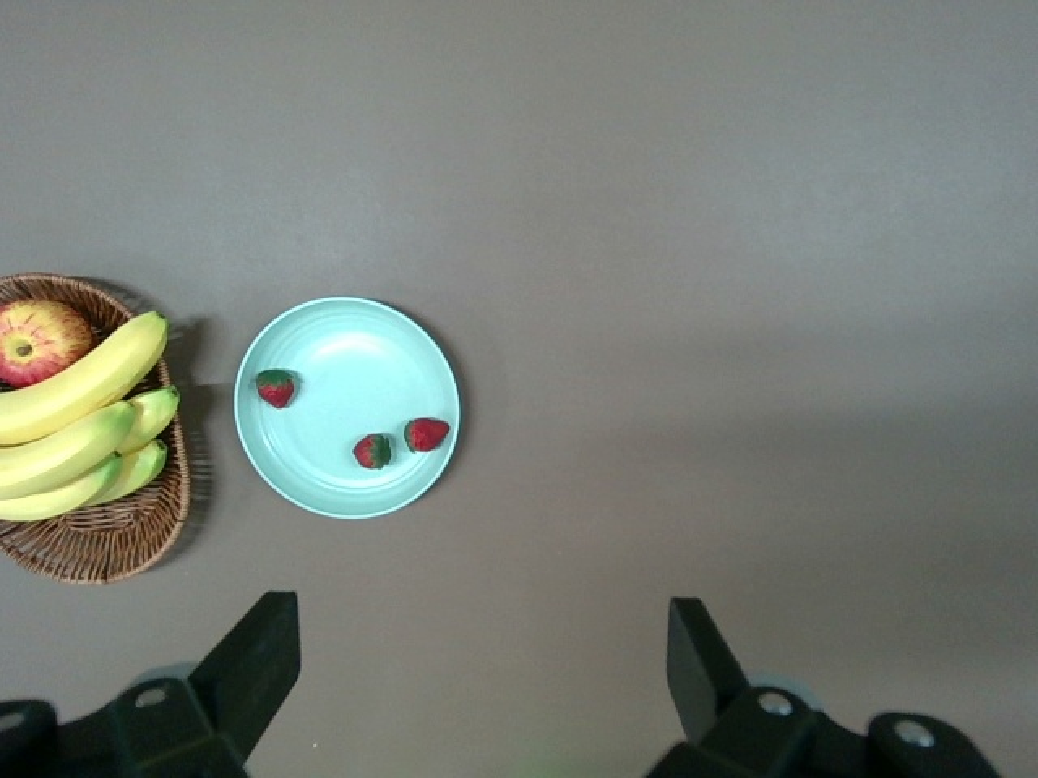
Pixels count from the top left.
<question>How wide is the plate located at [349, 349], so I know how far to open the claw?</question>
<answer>0.201 m wide.</answer>
